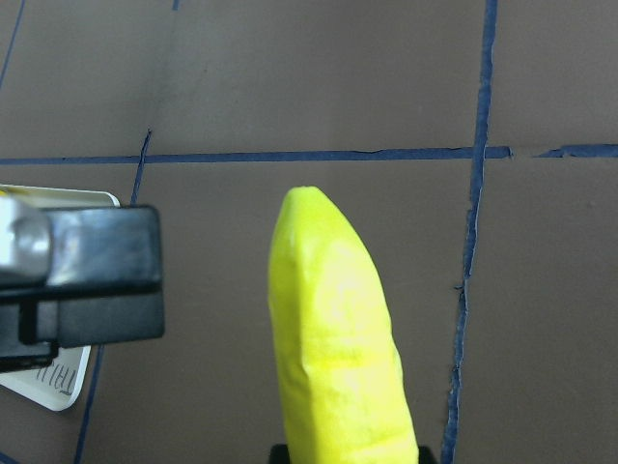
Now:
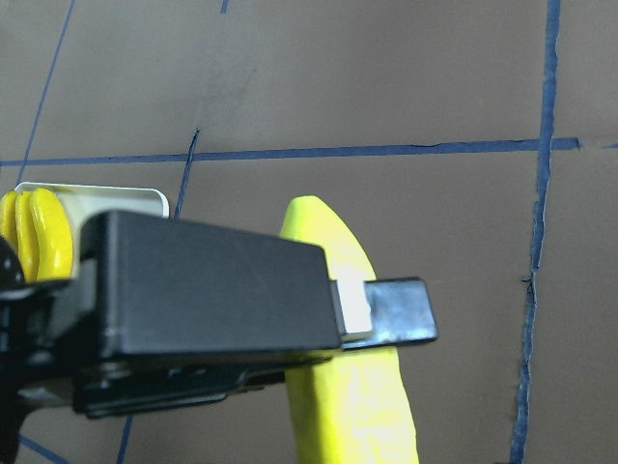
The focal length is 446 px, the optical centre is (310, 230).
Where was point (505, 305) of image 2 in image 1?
[438, 312]
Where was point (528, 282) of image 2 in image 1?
[460, 290]
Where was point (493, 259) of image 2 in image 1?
[429, 266]
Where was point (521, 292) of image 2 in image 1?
[454, 299]
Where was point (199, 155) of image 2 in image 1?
[151, 157]
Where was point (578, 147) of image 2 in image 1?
[510, 156]
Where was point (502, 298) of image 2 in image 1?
[436, 305]
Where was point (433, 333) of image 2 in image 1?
moved
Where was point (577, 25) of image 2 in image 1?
[513, 32]
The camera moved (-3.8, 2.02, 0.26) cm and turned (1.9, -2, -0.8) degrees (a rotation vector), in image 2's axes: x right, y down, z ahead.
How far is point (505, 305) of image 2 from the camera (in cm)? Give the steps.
In image 1: (438, 312)
Lens distortion: small
Corrected for the turn = (438, 312) rotated by (-1.9, 2, 0.8) degrees = (455, 330)
Shift in x = 455 - 505 = -50 px
Pixels from centre = 455 - 310 = 145 px
Depth = (focal length × move right - pixels from centre × move ahead) / shift = (446 × (-3.8) - 145 × 0.26) / (-50) = (-1694.8 - 37.7) / (-50) = -1732.5 / (-50) = 34.6 cm
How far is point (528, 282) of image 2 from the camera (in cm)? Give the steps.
In image 1: (460, 290)
Lens distortion: small
Corrected for the turn = (460, 290) rotated by (-1.9, 2, 0.8) degrees = (477, 308)
Shift in x = 477 - 528 = -51 px
Pixels from centre = 477 - 310 = 167 px
Depth = (focal length × move right - pixels from centre × move ahead) / shift = (446 × (-3.8) - 167 × 0.26) / (-51) = (-1694.8 - 43.42) / (-51) = -1738.22 / (-51) = 34.1 cm
